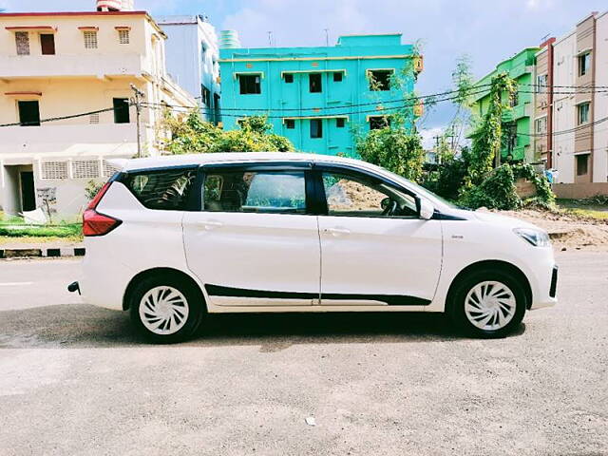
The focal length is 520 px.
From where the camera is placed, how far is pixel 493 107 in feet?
81.0

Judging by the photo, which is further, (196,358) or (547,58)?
(547,58)

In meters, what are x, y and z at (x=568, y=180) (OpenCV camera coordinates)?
(18.43, -3.34, 36.38)

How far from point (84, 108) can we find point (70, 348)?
76.9 feet

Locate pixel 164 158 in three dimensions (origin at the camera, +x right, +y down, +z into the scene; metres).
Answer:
(-1.41, -0.71, 5.29)

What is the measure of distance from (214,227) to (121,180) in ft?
3.50

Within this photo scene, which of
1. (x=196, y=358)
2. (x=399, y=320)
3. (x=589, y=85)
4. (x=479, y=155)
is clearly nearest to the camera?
(x=196, y=358)

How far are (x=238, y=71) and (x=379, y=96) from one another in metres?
9.54

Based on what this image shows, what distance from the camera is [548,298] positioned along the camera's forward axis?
5051mm

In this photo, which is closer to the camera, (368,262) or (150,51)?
(368,262)

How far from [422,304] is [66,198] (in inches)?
911

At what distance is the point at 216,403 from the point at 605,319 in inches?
174

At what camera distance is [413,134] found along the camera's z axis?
26.5 metres

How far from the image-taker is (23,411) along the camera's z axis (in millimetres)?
3668

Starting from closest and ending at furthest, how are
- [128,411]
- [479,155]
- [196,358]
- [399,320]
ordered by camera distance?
[128,411], [196,358], [399,320], [479,155]

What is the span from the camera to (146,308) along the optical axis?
5023mm

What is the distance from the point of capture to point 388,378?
4129 millimetres

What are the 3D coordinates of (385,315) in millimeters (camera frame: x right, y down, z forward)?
(934, 1011, 6008)

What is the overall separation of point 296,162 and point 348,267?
3.74 feet

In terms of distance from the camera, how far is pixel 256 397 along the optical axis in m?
3.82

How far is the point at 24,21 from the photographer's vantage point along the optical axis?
984 inches

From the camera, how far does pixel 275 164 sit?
5.12 m

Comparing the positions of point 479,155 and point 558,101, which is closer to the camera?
point 479,155
